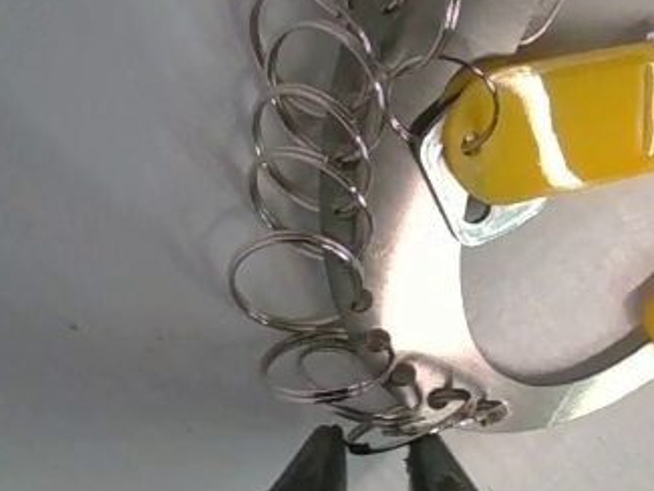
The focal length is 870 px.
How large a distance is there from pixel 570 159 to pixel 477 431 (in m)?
0.05

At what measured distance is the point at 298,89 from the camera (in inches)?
5.51

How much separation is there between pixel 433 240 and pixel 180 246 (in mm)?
43

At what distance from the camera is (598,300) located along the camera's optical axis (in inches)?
6.12

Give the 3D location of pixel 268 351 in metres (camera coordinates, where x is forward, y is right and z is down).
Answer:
(0.152, -0.010, 0.019)

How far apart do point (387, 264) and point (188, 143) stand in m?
0.04

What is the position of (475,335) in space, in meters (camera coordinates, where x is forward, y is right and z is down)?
(0.154, 0.027, 0.016)

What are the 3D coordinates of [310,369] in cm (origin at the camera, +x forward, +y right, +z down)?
(15.4, -0.3, 2.2)

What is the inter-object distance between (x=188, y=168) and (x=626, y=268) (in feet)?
0.26

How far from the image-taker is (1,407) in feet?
0.50

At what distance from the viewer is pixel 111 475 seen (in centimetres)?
15.4

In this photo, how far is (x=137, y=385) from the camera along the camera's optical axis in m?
0.15

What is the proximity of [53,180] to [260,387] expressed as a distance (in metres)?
0.05

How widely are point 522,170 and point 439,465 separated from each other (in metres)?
0.05

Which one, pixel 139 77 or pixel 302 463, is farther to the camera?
pixel 139 77

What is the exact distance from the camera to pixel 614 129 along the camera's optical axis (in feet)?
0.46

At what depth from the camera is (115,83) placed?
145 mm

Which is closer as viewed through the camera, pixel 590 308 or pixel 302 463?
pixel 302 463

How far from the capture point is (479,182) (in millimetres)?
140

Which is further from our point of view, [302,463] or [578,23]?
[578,23]

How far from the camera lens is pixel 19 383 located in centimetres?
15.1
